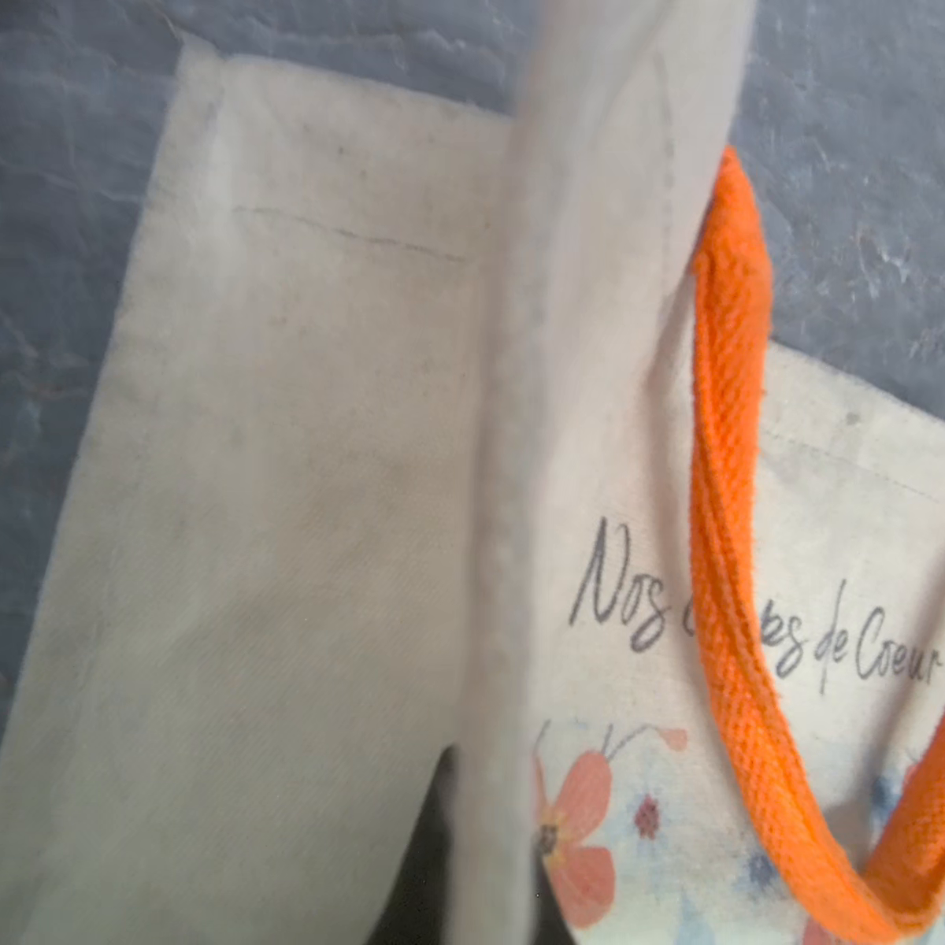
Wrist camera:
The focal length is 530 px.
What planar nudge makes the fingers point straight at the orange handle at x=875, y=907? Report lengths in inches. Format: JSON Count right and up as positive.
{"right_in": 4.2, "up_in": -2.8}

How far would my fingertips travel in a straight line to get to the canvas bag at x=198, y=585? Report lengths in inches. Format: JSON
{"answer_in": 2.6}

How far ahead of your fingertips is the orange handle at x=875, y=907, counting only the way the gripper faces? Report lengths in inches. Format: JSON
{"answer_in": 0.6}

